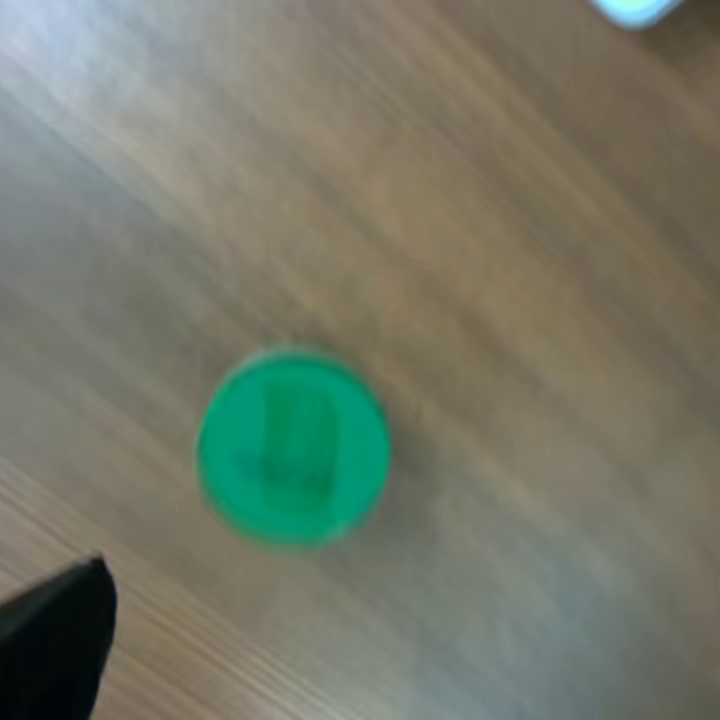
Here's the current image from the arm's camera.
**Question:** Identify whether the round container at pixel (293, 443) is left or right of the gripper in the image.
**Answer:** left

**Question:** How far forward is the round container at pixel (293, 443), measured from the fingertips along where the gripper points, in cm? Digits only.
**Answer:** 17.2

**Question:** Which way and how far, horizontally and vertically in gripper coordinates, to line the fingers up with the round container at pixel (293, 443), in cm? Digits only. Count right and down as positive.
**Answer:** (-6.0, 8.2)

